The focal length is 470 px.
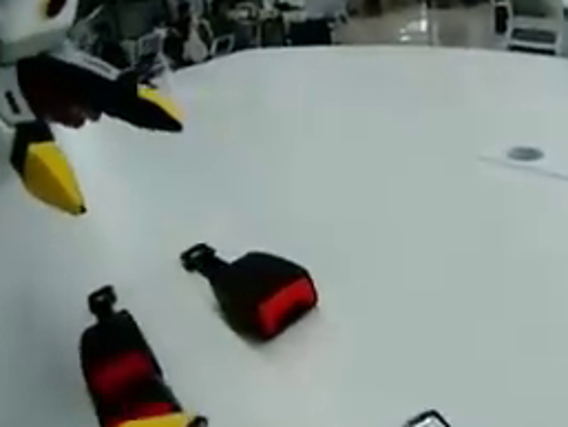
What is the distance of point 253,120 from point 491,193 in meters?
0.493

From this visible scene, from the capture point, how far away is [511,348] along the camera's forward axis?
234mm

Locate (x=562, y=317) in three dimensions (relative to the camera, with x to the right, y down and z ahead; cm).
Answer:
(16.5, 6.5, 24.1)

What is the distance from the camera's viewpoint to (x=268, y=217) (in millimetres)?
452

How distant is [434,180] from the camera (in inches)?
17.58

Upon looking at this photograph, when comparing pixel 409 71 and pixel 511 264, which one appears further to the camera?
pixel 409 71

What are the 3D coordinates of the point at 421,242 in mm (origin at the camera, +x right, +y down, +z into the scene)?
(107, 23, 355)

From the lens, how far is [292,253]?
385 millimetres

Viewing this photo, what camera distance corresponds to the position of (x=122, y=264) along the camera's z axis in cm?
44.1

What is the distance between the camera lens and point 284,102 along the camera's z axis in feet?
2.874

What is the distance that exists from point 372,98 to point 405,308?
0.558 metres

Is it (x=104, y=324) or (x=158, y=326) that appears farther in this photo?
(x=158, y=326)

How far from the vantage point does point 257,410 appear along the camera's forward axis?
0.812 ft

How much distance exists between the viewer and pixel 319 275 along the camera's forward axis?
1.146ft

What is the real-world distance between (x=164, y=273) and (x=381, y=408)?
0.797 feet

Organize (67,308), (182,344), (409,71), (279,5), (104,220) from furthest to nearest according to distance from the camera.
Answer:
1. (279,5)
2. (409,71)
3. (104,220)
4. (67,308)
5. (182,344)

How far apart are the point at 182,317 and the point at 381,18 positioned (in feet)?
20.891

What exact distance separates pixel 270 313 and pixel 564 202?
0.270m

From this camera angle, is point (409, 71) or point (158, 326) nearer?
point (158, 326)

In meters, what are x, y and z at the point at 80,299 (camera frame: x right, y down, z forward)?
(-0.194, 0.075, 0.401)

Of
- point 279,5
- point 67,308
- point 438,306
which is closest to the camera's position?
point 438,306

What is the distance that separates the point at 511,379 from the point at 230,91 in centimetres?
98.0

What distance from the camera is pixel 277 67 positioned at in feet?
4.188
